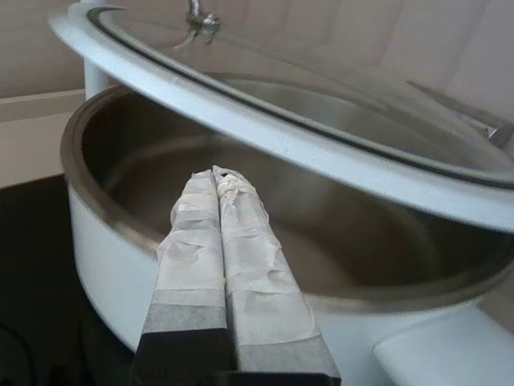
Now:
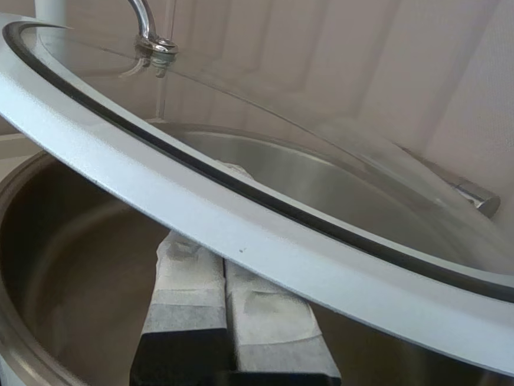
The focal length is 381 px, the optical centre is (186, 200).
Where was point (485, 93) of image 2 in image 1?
[503, 30]
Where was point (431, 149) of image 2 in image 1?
[450, 89]
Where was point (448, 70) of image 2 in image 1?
[468, 11]
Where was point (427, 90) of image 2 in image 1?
[447, 33]
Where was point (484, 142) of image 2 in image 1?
[501, 77]
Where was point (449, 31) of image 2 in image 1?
out of view
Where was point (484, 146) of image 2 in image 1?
[501, 81]
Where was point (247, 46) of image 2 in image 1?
[273, 4]
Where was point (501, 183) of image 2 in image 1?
out of view
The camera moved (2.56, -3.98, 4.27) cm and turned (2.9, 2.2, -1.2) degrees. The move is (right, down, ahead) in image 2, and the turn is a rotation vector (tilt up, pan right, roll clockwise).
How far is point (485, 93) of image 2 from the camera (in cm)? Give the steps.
Match in image 1: (503, 30)
Lens distortion: too large to triangulate
Estimated depth ~ 31.4 cm
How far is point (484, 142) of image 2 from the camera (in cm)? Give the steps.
Match in image 1: (501, 77)
Lens distortion: too large to triangulate
Estimated depth ~ 31.8 cm
